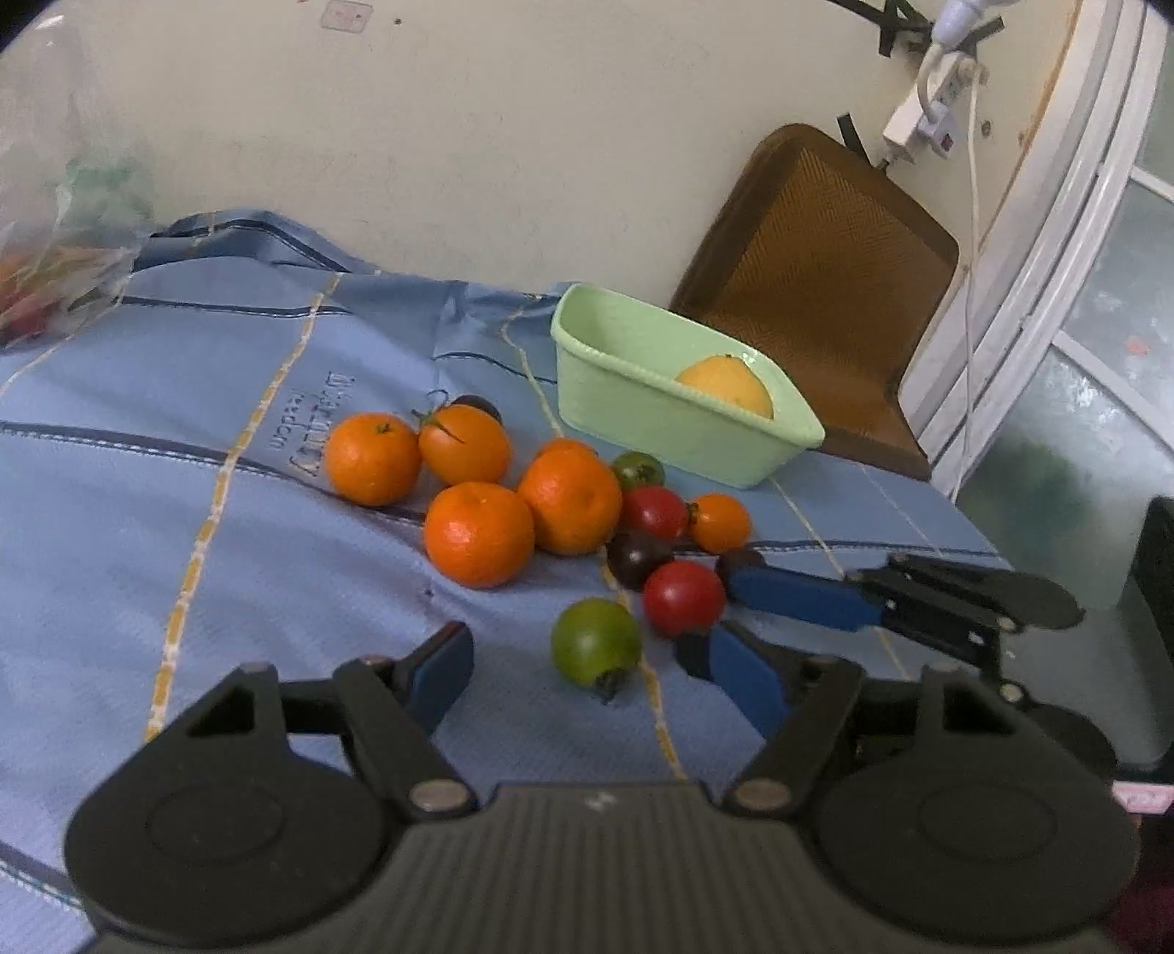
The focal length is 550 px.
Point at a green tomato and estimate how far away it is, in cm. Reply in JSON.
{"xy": [596, 647], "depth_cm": 14.8}
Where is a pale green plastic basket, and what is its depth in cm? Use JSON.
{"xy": [650, 415], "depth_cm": 29.1}
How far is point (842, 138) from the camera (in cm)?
40.3
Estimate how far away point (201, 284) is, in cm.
26.7
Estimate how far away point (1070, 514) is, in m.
0.472
